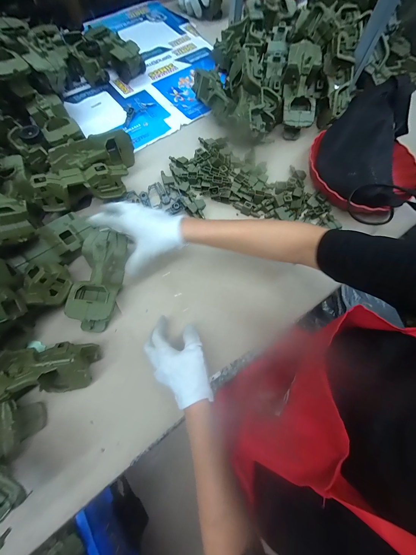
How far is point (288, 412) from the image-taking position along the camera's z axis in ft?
0.768

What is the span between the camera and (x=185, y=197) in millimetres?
507

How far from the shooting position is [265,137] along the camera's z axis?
0.556 meters

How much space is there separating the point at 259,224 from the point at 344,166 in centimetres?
29.8

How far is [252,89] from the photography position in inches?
19.64

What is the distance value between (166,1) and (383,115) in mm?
931

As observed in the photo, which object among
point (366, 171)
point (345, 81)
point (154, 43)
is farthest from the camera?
point (154, 43)

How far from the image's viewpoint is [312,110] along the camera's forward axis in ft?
1.715

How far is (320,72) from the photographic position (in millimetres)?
517

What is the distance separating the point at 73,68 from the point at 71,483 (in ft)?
3.210

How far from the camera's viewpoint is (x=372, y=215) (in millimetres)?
461

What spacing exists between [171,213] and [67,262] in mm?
232

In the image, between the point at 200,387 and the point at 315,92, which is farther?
the point at 315,92

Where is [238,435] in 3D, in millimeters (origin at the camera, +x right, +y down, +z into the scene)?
(37, 196, 268)

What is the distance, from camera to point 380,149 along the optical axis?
447 millimetres

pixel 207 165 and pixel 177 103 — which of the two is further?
pixel 177 103

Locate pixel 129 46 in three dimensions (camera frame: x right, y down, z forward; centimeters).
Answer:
(-21.6, -63.8, 59.8)

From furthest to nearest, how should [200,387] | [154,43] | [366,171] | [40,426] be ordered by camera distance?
[154,43], [366,171], [40,426], [200,387]

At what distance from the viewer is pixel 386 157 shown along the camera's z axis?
0.447m

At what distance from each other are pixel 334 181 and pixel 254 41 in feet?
1.652

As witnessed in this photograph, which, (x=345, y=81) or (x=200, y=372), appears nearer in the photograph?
(x=200, y=372)

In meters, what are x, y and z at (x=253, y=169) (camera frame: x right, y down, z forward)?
(0.112, -0.265, 0.529)

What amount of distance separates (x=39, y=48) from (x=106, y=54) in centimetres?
19.6
